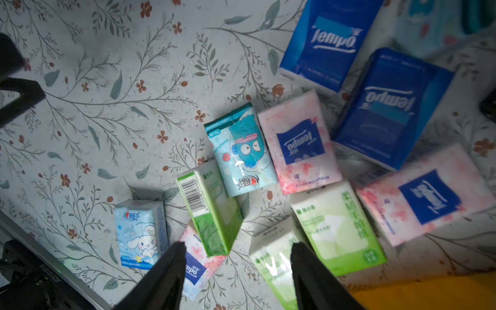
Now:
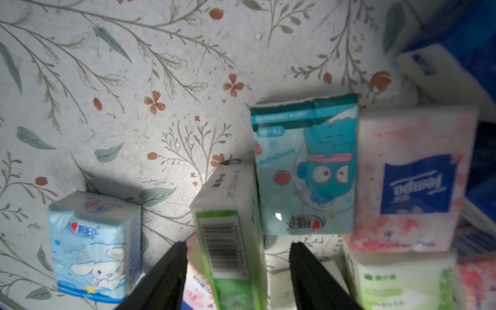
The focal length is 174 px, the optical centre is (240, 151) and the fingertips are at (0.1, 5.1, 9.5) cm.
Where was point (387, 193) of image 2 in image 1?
[284, 151]
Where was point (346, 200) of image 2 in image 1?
[264, 161]
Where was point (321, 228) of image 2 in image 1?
[257, 183]
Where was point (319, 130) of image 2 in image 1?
[236, 125]
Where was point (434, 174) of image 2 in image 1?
[305, 132]
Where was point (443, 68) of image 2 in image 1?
[292, 76]
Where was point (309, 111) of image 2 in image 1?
[229, 117]
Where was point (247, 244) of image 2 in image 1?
[204, 190]
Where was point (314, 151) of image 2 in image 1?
[237, 137]
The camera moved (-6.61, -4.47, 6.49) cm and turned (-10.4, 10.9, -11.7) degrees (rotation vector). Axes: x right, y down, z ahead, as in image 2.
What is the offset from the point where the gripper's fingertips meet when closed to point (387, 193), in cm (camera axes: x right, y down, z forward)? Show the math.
In image 1: (284, 151)
Lens distortion: small
Without the rotation = (284, 151) rotated by (10.4, -10.9, 11.7) degrees = (253, 125)
Shift in x = 253 - 387 = -134 px
Pixels from centre = 253 - 240 = 13 px
Depth = (focal length * move right - pixels from centre * move ahead) / shift = (174 * (-6.61) - 13 * 6.49) / (-134) = (-1150.14 - 84.37) / (-134) = -1234.51 / (-134) = 9.2 cm
Right of the camera = (x - centre x) * depth / focal length = (387 - 240) * 9.2 / 174 = 7.8 cm
Down from the camera = (y - centre y) * depth / focal length = (193 - 151) * 9.2 / 174 = 2.2 cm
From the fingertips = (right, down, depth) - fingertips = (7.8, 2.2, 9.2) - (0.1, 5.1, 9.5) = (7.7, -2.9, -0.3) cm
Would the fingertips close on that exact spot? no
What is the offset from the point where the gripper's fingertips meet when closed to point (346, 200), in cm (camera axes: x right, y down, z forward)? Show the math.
In image 1: (264, 161)
Lens distortion: small
Without the rotation = (264, 161) rotated by (10.4, -10.9, 11.7) degrees = (232, 131)
Shift in x = 232 - 346 = -114 px
Pixels from centre = 232 - 240 = -8 px
Depth = (focal length * move right - pixels from centre * move ahead) / shift = (174 * (-6.61) - (-8) * 6.49) / (-114) = (-1150.14 - (-51.92)) / (-114) = -1098.22 / (-114) = 9.6 cm
Right of the camera: about 5.9 cm
Down from the camera: about 2.5 cm
From the fingertips = (right, down, depth) - fingertips = (5.9, 2.5, 9.6) - (0.1, 5.1, 9.5) = (5.8, -2.6, 0.1) cm
Would the fingertips close on that exact spot? no
